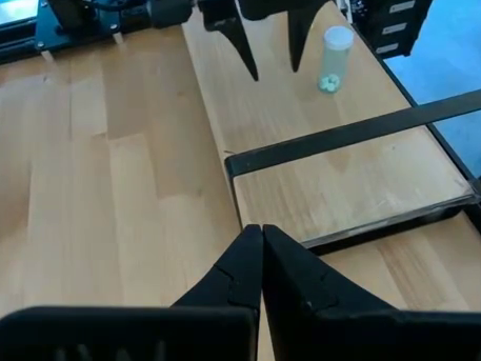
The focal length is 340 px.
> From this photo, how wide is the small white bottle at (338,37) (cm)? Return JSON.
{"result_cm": 2.4}
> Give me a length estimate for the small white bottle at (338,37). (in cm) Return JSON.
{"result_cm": 6.6}
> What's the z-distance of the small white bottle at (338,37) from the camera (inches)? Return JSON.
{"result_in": 12.2}
